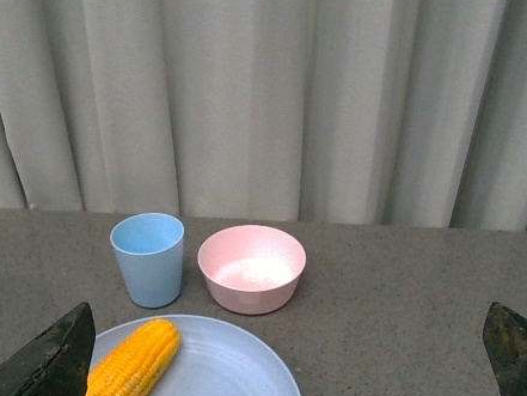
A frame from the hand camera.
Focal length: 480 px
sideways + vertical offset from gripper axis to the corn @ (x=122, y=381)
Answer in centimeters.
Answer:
left 10.4 centimeters; down 24.2 centimeters
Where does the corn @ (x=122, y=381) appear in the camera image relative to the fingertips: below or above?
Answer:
below
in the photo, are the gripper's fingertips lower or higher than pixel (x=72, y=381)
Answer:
higher
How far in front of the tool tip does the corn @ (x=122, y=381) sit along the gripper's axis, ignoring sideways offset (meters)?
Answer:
0.185 meters
